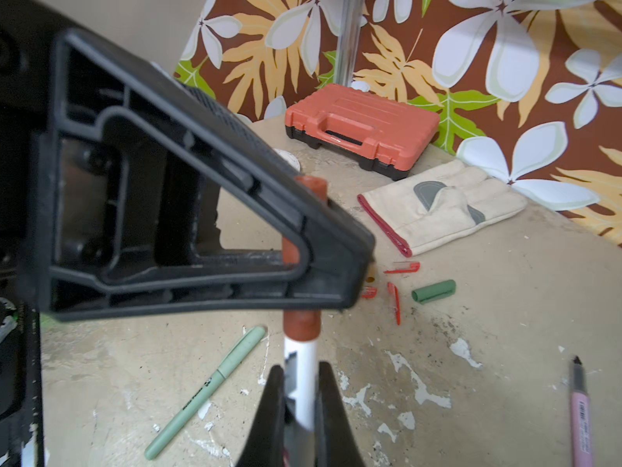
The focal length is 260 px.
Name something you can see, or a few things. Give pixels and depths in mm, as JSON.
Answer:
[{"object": "cap", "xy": [299, 325], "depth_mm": 75}]

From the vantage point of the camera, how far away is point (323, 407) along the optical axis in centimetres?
7.0

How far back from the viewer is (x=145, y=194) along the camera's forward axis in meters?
0.067

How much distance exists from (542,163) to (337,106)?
374 mm

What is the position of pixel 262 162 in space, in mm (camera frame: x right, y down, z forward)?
(-11, -15, 60)

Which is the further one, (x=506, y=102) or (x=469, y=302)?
(x=506, y=102)

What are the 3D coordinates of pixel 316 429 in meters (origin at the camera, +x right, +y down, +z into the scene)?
(0.001, 0.048, 0.069)

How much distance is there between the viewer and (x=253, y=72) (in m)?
0.584

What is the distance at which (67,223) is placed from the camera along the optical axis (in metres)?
0.058

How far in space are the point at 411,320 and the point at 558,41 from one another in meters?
0.447

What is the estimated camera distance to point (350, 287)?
0.061m

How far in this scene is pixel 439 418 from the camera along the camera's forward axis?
10.03 inches

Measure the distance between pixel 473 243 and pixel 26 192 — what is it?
0.460m

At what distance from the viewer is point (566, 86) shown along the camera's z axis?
0.426 m

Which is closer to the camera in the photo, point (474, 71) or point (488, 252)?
point (488, 252)

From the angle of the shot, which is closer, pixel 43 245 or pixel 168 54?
pixel 43 245

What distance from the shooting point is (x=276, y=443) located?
6.2cm

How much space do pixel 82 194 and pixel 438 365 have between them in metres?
0.325
